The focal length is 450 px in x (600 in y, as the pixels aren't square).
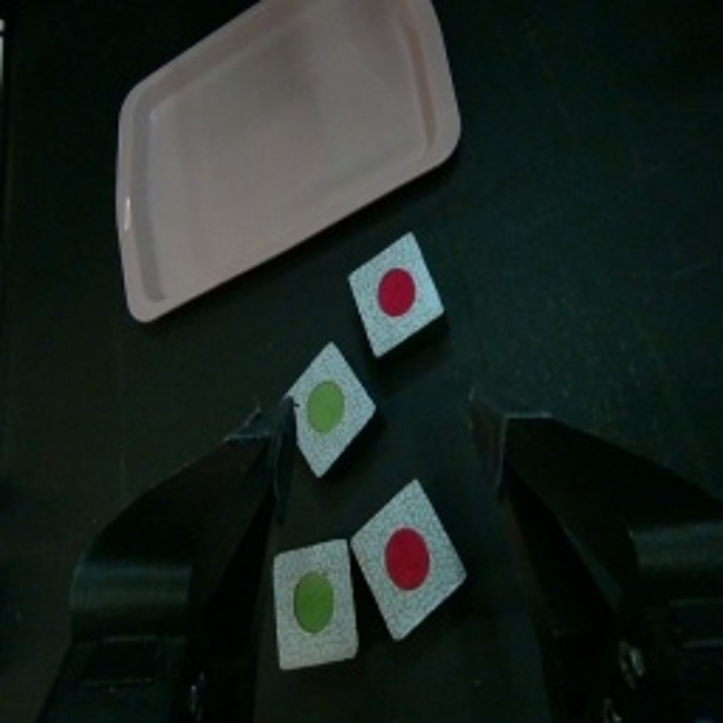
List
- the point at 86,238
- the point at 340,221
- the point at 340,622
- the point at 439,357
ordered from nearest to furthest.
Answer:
the point at 340,622, the point at 439,357, the point at 340,221, the point at 86,238

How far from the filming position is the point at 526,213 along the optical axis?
0.226 metres

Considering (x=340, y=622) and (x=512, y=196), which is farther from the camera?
(x=512, y=196)

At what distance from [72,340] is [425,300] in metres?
0.238

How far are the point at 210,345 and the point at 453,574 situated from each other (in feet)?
0.545

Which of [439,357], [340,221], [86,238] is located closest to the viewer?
[439,357]

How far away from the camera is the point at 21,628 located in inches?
9.71

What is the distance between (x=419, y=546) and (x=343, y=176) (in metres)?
0.165

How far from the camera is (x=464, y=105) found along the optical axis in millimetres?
253

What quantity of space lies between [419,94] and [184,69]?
0.178 meters

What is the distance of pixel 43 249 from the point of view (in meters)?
0.323

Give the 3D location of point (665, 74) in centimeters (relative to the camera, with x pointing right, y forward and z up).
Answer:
(15.4, 22.5, 10.9)

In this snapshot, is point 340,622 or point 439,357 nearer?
point 340,622

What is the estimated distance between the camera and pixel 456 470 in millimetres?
203

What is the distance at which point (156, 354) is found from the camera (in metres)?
0.269

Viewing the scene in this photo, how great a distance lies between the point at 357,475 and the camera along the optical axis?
215 millimetres

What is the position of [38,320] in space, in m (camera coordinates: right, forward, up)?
(-0.227, 0.305, 0.020)

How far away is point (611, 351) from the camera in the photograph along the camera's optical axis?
0.198 m

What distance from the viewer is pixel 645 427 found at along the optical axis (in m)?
0.186

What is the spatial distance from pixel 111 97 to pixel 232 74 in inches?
4.46

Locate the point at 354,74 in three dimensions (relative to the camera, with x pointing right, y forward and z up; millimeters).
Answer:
(-6, 281, 136)

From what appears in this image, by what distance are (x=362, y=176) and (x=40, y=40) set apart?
35.2 cm

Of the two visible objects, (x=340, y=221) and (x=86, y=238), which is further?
(x=86, y=238)
